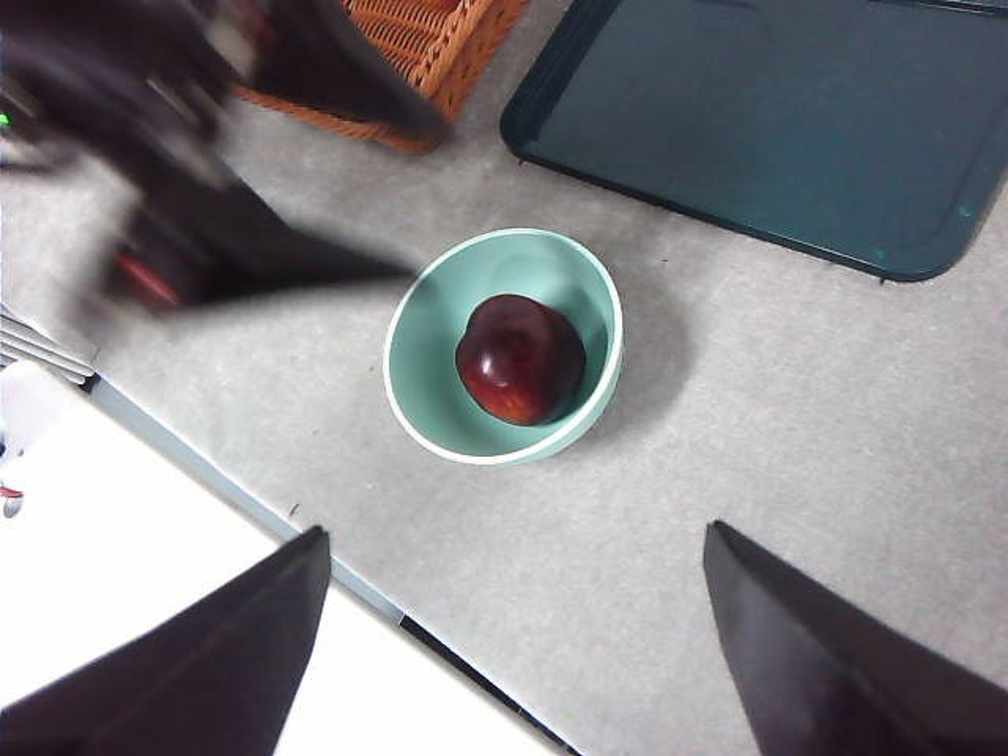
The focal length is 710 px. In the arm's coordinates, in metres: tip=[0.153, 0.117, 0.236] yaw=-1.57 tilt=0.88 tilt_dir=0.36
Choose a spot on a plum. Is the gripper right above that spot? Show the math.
Plum: at (522, 358)
Where the gripper would land: (711, 646)
Offset right in the picture ≈ -0.061 m
Offset up in the picture ≈ 0.117 m
Picture right, in the arm's axes = (cos(yaw), sin(yaw)) = (cos(-1.57), sin(-1.57)) = (0.001, -1.000)
Picture up, in the arm's axes = (-sin(yaw), cos(yaw)) = (1.000, 0.001)
Move = offset right · picture right + offset up · picture up = -0.061 · (0.001, -1.000) + 0.117 · (1.000, 0.001) = (0.117, 0.061) m
Goal = tip + move = (0.153, 0.117) + (0.117, 0.061) = (0.270, 0.178) m
Distance to move = √(0.117² + 0.061²) = 0.132 m
Lined up (within 0.02 m)? 0.132 ≥ 0.02, so no
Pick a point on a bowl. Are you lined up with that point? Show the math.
Bowl: at (424, 339)
Where the gripper would land: (711, 646)
Offset right in the picture ≈ -0.128 m
Offset up in the picture ≈ 0.153 m
Picture right, in the arm's axes = (cos(yaw), sin(yaw)) = (cos(-1.57), sin(-1.57)) = (0.001, -1.000)
Picture up, in the arm's axes = (-sin(yaw), cos(yaw)) = (1.000, 0.001)
Move = offset right · picture right + offset up · picture up = -0.128 · (0.001, -1.000) + 0.153 · (1.000, 0.001) = (0.153, 0.128) m
Goal = tip + move = (0.153, 0.117) + (0.153, 0.128) = (0.306, 0.245) m
Distance to move = √(0.153² + 0.128²) = 0.199 m
Lined up (within 0.02 m)? 0.199 ≥ 0.02, so no
